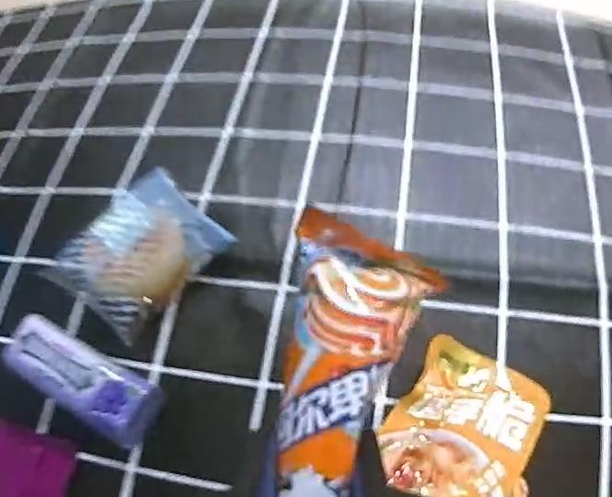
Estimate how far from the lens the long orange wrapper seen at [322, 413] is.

9.7 centimeters

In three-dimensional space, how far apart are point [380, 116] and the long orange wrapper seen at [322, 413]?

24.2 centimeters

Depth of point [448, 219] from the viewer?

27.2 centimeters

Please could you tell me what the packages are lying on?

A black surface with white grid lines

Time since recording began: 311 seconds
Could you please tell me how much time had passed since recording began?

311 seconds

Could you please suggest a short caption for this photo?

Packaged snacks on a checked surface

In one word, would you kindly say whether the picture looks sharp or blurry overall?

Blurry

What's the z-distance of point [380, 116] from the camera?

31.2 centimeters

